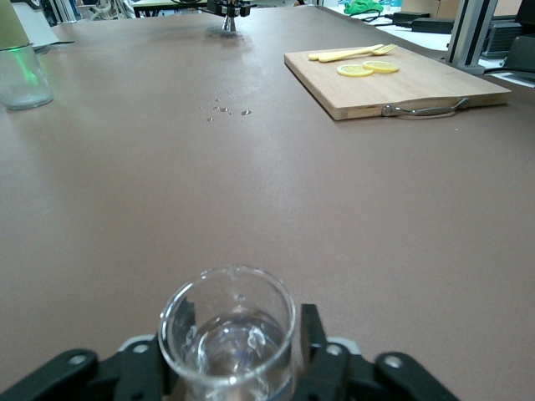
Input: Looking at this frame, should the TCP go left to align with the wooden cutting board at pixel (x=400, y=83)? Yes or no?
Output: No.
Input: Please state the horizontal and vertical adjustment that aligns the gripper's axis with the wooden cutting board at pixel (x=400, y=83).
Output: Right by 19.8 cm; up by 19.1 cm.
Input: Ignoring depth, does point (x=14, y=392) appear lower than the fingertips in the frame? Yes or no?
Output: Yes.
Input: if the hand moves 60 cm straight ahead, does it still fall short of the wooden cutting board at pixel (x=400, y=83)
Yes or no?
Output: No.
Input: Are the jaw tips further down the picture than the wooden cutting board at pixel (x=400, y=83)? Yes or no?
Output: Yes.
